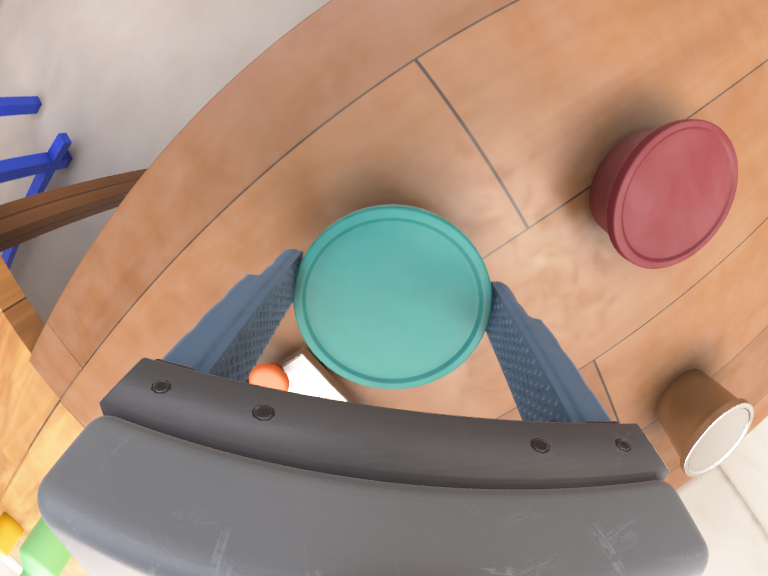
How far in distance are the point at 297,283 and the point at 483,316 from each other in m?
0.10

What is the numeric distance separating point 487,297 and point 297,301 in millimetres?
98

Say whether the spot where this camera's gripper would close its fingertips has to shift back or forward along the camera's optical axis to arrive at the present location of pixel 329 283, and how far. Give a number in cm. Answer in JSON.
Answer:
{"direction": "back", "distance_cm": 1.9}

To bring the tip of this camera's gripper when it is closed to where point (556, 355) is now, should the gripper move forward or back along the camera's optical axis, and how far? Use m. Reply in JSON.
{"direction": "back", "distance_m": 0.076}

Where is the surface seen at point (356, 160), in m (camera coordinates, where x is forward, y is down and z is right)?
(0.238, -0.084, -0.018)

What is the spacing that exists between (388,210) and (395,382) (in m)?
0.10

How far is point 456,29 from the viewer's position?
20.2cm

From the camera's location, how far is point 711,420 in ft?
0.74

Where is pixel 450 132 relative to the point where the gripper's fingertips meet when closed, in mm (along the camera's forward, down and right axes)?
(21, -101, 38)

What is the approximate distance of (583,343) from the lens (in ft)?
0.93

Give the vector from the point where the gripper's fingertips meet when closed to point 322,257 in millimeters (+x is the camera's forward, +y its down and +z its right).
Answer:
(-24, -14, -36)

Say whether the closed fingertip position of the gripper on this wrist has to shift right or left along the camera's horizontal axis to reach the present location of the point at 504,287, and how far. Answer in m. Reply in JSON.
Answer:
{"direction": "right", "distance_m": 0.059}

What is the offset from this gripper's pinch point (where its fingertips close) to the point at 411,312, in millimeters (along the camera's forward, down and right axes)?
(-15, 14, 8)

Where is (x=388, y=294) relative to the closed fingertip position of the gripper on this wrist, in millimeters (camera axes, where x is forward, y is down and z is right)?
(-18, 5, -3)

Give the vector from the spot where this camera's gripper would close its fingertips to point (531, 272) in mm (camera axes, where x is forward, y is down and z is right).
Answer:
(55, -10, 104)

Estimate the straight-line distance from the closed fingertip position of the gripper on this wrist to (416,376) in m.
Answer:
0.05

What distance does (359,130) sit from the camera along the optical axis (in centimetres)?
23.0

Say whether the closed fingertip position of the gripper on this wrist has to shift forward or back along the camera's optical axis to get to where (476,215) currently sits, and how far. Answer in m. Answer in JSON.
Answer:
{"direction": "forward", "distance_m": 0.041}

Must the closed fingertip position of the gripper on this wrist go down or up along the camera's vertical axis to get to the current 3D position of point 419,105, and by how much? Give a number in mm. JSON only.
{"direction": "up", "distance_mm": 117}

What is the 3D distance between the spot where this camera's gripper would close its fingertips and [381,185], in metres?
0.08
